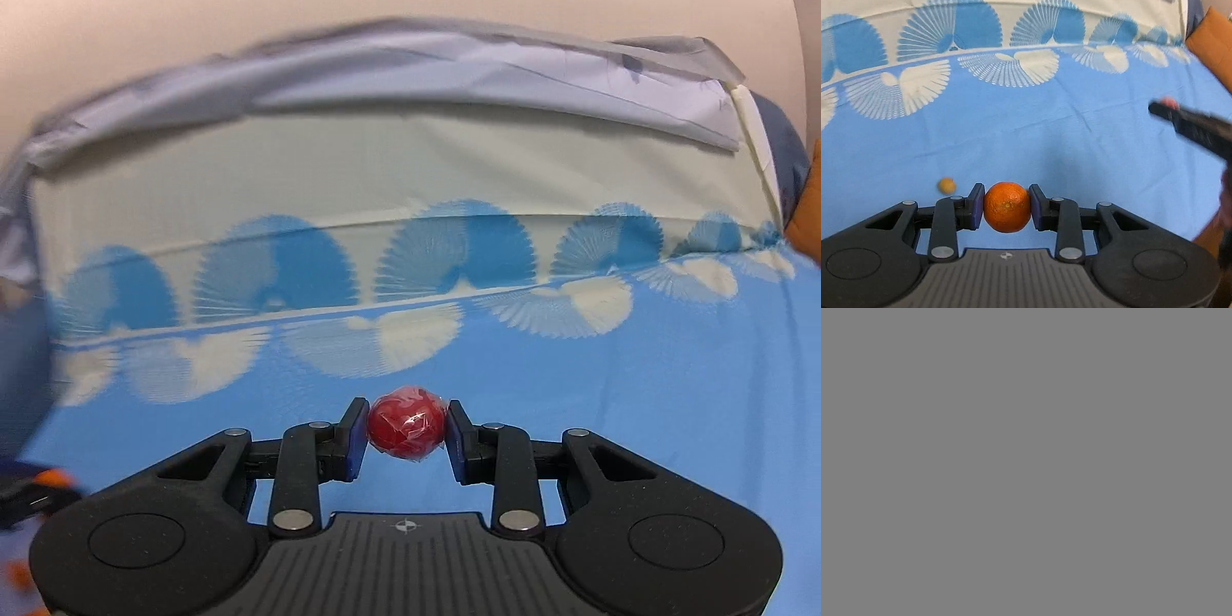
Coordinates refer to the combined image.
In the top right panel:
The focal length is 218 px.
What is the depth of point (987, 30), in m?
0.523
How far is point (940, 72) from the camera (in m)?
0.494
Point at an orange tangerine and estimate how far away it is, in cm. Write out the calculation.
Position in the image: (1007, 207)
Opposite edges: (1007, 181), (1007, 233)
Size in the image = 233 - 181 = 52 px
True size ≈ 3.2 cm
Depth = focal length * true size / size in the image = 218 * 3.2 / 52 = 13.4 cm
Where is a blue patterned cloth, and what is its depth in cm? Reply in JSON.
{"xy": [1043, 131], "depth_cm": 42.6}
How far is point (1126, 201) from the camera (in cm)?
34.3
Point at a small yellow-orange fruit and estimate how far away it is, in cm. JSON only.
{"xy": [946, 184], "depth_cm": 32.8}
